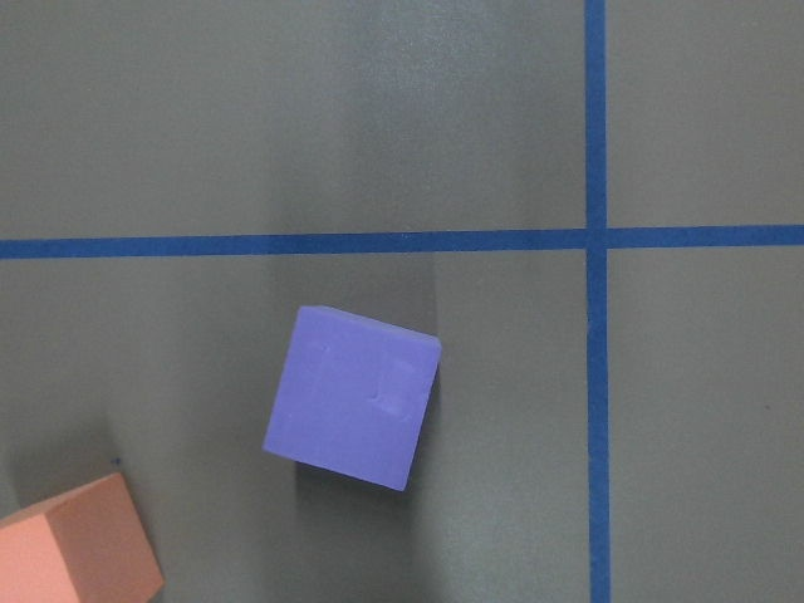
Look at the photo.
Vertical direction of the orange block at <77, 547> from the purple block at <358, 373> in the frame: down
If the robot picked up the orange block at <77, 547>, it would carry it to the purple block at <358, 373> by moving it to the right in the frame.
